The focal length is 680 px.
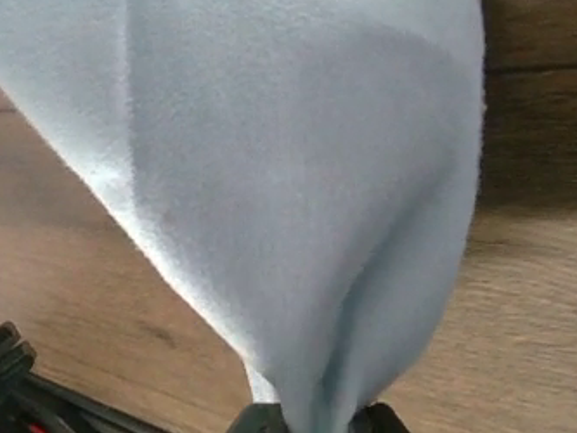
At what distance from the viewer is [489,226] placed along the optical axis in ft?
0.340

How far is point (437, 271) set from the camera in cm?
11.2

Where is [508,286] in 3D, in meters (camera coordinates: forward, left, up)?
(0.111, -0.036, -0.012)

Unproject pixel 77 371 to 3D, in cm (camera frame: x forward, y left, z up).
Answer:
(34.0, 10.5, -7.7)

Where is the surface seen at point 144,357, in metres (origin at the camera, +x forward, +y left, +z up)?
(0.257, 0.054, -0.053)

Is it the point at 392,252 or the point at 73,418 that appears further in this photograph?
the point at 73,418

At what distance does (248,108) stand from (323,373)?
0.045 metres

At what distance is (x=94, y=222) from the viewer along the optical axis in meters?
0.192

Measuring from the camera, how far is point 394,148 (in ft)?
0.331

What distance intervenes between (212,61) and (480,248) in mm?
53

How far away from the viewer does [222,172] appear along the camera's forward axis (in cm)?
13.1

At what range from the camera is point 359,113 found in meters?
0.100

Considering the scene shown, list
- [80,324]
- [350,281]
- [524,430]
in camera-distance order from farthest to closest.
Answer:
[80,324]
[524,430]
[350,281]

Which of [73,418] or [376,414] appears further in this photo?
[73,418]

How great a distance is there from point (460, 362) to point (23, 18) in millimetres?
111

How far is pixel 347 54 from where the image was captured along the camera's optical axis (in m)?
0.094

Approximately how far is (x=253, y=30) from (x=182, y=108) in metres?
0.028

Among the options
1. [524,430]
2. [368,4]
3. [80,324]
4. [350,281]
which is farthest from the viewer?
[80,324]

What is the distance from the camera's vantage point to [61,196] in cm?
19.3

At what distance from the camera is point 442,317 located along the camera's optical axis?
0.128 metres

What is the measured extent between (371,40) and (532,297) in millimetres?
51

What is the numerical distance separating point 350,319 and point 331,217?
0.73 inches
